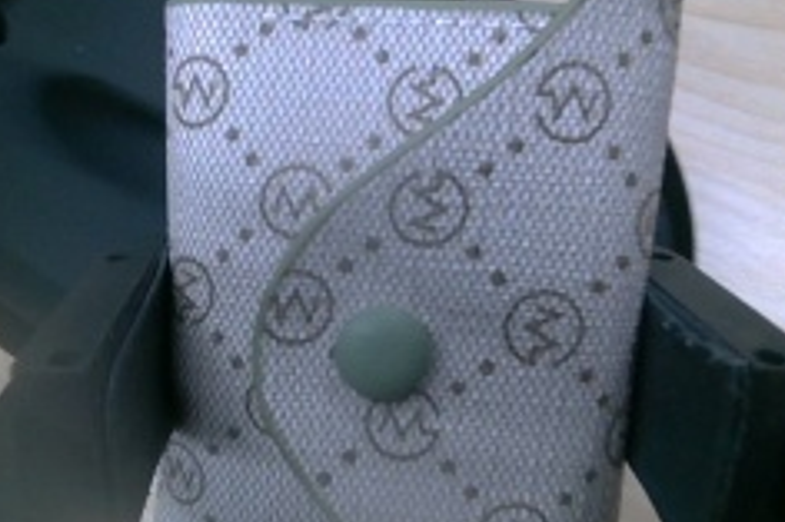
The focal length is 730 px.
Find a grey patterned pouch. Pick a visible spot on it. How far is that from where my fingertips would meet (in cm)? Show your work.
Where the fingertips would meet: pixel (371, 284), depth ≈ 11.2 cm
Grey patterned pouch: pixel (417, 137), depth ≈ 7.3 cm
Ahead = object depth - fingertip depth = 7.3 - 11.2 = -3.9 cm
Right of the fingertips ≈ 0.2 cm
Down from the fingertips ≈ -1.7 cm
Distance = sqrt(ahead^2 + right^2 + down^2) = sqrt((-3.9)^2 + 0.2^2 + (-1.7)^2) = 4.3 cm
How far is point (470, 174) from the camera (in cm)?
7.2
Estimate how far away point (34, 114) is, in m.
0.27
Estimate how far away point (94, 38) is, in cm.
26.8
